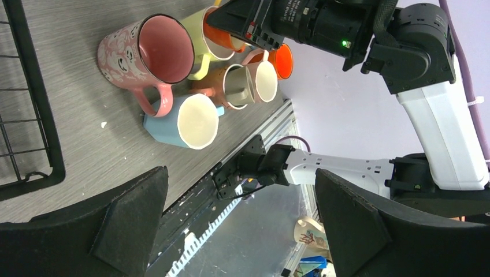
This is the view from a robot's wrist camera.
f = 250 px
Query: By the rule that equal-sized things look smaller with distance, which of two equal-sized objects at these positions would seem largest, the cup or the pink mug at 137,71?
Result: The pink mug
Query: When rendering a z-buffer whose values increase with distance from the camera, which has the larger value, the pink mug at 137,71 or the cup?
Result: The cup
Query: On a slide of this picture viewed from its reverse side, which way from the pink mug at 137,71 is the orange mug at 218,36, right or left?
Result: Left
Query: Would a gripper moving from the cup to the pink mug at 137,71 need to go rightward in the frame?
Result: No
